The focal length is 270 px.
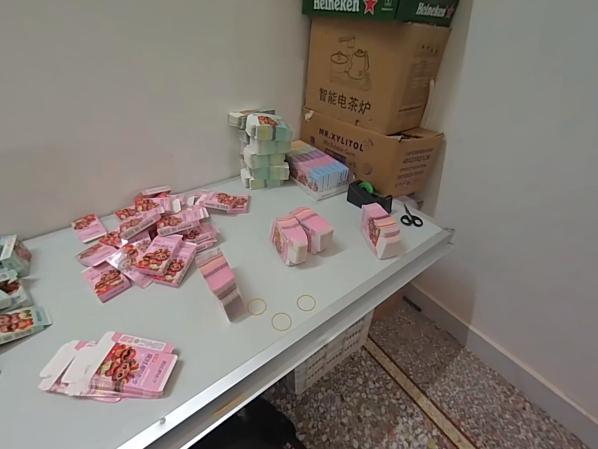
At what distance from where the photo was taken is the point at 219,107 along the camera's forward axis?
1.176 metres

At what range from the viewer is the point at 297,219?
2.452ft

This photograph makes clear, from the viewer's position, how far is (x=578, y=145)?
0.474m

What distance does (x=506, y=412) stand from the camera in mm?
1104

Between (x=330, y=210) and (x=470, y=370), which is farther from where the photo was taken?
(x=470, y=370)

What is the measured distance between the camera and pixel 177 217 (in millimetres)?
748

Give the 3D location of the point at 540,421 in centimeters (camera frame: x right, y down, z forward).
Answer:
(98.0, 80.2, 110.0)

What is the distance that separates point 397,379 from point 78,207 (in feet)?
4.500

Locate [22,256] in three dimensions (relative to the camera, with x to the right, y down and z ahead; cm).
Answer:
(-72.0, 8.4, 70.6)

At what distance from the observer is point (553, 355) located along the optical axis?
3.361 feet

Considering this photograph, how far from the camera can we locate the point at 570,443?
1.049m

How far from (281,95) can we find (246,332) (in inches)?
38.89

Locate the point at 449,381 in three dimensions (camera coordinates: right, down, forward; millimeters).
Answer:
(656, 683, 1179)

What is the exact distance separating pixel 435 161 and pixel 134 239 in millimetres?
1083

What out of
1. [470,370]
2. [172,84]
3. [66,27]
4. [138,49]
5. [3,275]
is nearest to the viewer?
[3,275]

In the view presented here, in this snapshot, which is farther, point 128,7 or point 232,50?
point 232,50

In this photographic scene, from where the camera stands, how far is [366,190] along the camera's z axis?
3.061 ft

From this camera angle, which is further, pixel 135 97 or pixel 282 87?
pixel 282 87

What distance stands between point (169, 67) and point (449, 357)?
1.747m

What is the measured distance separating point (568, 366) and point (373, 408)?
29.29 inches

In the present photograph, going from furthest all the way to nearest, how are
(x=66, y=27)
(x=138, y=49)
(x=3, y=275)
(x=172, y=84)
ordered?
(x=172, y=84)
(x=138, y=49)
(x=66, y=27)
(x=3, y=275)

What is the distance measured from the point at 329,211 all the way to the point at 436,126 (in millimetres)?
526

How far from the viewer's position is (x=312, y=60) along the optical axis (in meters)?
1.044
